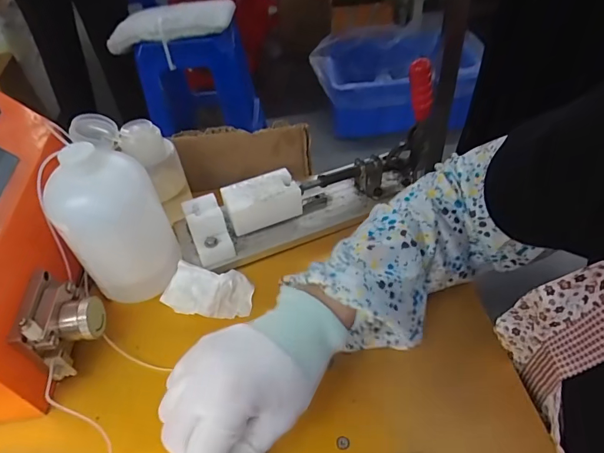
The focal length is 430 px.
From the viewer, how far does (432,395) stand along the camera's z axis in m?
0.317

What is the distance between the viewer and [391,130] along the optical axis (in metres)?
1.631

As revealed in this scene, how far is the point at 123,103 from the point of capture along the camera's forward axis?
5.155ft

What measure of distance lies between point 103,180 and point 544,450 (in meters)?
0.360

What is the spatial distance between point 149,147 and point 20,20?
1.640 metres

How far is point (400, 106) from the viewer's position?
5.180 ft

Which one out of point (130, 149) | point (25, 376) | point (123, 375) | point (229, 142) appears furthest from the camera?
point (229, 142)

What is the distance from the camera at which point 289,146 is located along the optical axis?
494 mm

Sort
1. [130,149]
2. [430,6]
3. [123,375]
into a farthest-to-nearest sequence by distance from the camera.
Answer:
[430,6] > [130,149] > [123,375]

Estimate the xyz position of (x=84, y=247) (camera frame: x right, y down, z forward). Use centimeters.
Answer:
(-17.1, 1.7, 33.4)

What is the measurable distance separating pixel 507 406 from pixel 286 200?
247mm

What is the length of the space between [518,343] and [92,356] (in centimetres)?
33.3

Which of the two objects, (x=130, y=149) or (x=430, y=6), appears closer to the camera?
(x=130, y=149)

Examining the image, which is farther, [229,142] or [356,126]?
[356,126]

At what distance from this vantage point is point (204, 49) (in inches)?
50.86

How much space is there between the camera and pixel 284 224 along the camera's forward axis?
1.408 ft

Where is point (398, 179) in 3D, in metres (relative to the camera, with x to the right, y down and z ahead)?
(0.106, -0.051, 0.466)

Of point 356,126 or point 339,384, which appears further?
point 356,126

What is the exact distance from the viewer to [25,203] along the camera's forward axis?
1.034ft

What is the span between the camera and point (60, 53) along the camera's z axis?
1562mm

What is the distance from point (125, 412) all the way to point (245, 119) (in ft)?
4.905

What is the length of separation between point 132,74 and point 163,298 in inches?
49.58

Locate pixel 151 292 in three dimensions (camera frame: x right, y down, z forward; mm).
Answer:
(-135, 60, 384)
